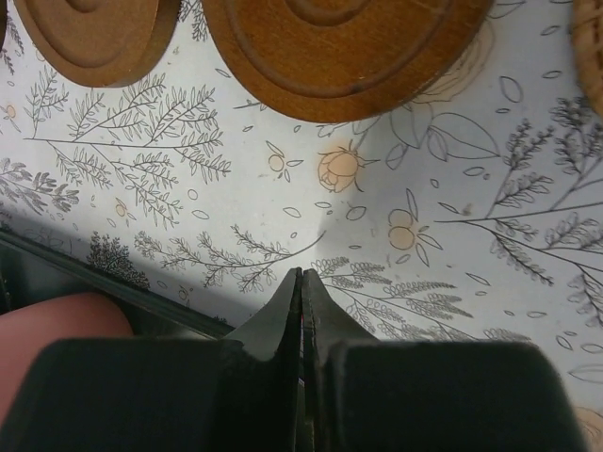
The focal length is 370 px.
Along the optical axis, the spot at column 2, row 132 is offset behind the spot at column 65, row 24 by 7.1cm.
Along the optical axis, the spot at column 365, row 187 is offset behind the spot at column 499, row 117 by 2.9cm.
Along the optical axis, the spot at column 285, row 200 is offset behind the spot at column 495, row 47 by 5.3cm.
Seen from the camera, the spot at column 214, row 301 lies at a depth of 21.3cm.
